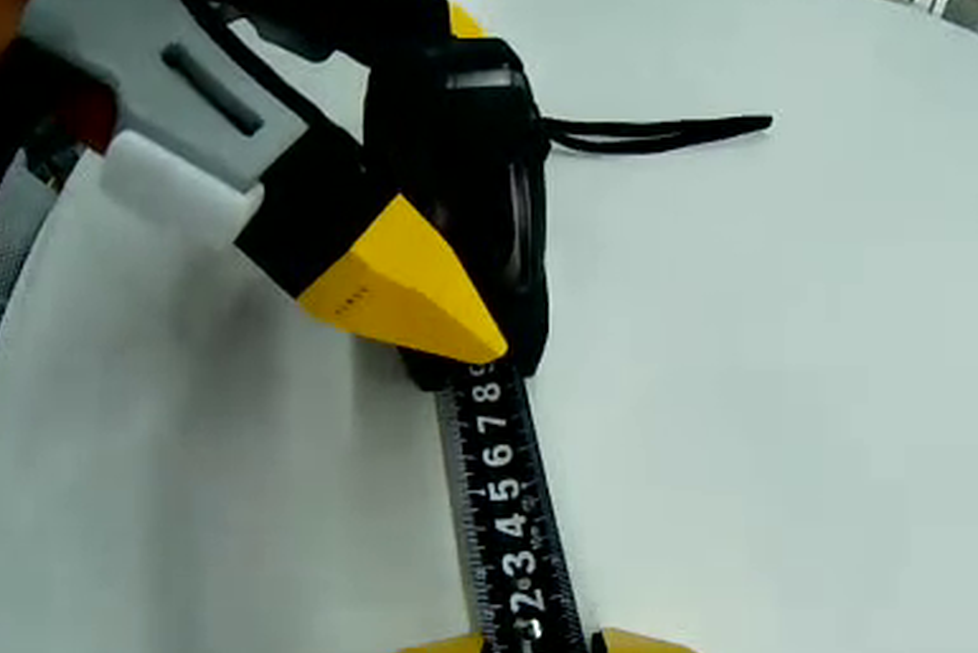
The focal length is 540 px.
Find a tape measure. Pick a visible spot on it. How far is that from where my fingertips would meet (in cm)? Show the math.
Where the fingertips would meet: pixel (562, 630), depth ≈ 12.5 cm
Tape measure: pixel (519, 580), depth ≈ 12.1 cm
Forward = object depth - fingertip depth = 12.1 - 12.5 = -0.4 cm
Right of the fingertips ≈ -1.0 cm
Down from the fingertips ≈ -1.6 cm
Total distance = √(forward² + right² + down²) = √((-0.4)² + (-1.0)² + (-1.6)²) = 1.9 cm
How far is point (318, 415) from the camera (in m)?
0.16
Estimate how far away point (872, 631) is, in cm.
12.3
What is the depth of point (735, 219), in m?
0.20
